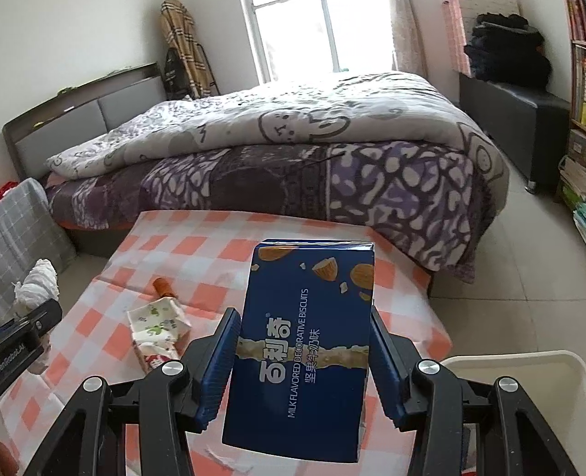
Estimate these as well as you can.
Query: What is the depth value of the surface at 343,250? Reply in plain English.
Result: It's roughly 4.6 inches from the lens.
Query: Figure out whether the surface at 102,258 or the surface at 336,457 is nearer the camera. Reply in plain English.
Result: The surface at 336,457.
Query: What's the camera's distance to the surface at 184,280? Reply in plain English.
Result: It's 17.0 inches away.
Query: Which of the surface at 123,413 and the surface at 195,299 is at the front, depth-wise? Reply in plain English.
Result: Pretty sure it's the surface at 123,413.
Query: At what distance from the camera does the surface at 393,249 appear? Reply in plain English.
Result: About 19.0 inches from the camera.
